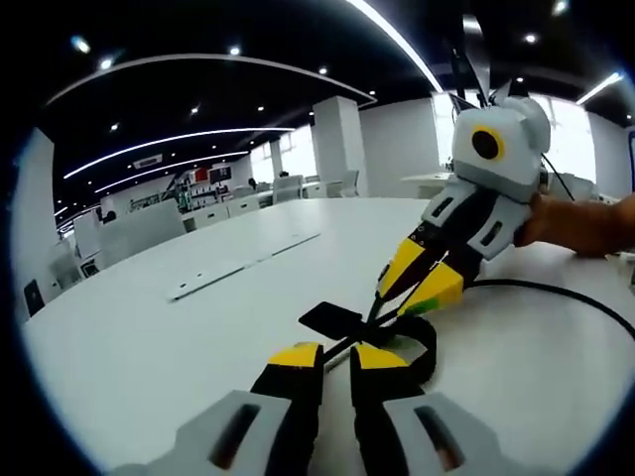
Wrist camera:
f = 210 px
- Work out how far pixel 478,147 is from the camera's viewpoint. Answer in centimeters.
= 11.4
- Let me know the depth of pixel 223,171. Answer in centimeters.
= 452.0
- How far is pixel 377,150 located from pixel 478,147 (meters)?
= 5.468
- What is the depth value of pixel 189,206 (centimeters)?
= 455.1
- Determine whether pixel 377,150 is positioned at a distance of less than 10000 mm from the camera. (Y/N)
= Y.
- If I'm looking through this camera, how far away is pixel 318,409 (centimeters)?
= 9.0
